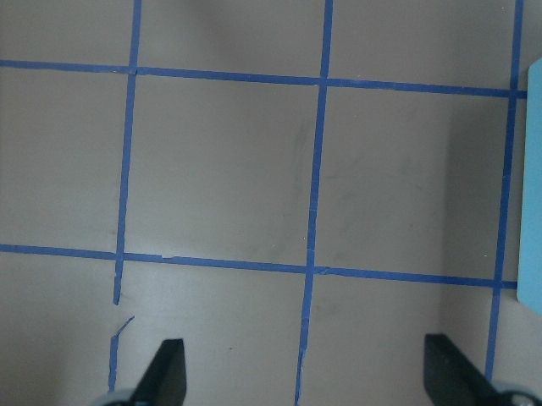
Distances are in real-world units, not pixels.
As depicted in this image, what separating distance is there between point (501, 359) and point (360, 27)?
1.511 ft

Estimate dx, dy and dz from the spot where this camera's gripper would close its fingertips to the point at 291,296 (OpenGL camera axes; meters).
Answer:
(0.009, -0.064, -0.346)

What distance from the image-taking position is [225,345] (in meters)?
0.510

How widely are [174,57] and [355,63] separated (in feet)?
0.755

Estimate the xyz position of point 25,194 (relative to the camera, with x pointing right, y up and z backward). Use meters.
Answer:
(-0.327, 0.007, -0.510)

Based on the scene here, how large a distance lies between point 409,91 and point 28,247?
0.532 meters

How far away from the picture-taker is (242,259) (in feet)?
1.659

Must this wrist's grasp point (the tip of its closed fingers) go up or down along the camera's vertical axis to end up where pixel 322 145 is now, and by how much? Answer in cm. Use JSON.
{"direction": "up", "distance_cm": 12.9}

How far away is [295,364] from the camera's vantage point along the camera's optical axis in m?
0.508

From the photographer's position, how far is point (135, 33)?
499mm

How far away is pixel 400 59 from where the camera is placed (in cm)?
49.1

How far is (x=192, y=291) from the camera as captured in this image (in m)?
0.509

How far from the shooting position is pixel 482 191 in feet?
1.621

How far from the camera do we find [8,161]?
0.509 meters

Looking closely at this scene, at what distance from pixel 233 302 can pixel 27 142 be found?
0.339 metres

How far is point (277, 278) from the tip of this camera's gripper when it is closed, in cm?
34.8

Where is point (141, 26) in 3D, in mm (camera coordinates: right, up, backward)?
(-173, 222, -499)

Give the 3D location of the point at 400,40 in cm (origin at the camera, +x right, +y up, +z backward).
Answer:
(15.6, 20.1, -49.1)

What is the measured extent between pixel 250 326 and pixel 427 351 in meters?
0.392

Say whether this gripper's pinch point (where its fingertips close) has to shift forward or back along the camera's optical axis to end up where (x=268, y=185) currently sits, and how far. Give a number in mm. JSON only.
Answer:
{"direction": "forward", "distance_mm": 342}

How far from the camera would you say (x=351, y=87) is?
494mm

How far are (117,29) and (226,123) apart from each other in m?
0.186
